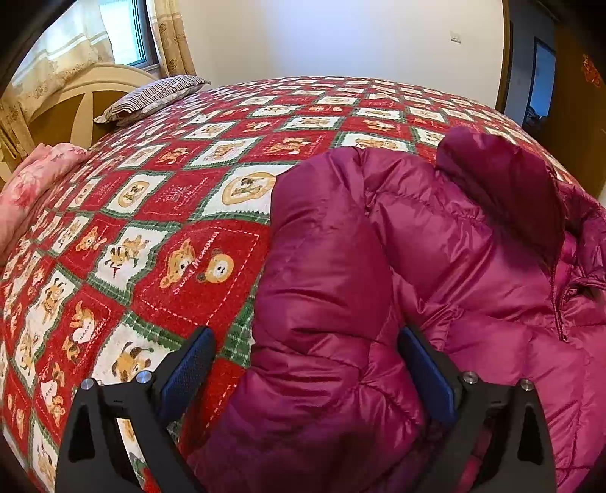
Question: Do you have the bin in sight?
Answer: No.

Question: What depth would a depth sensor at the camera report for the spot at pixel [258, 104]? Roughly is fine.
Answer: Roughly 17 inches from the viewpoint.

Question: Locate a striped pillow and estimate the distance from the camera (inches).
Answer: [151, 96], 29 inches

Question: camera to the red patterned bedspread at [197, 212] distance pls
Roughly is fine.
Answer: It's 7 inches away.

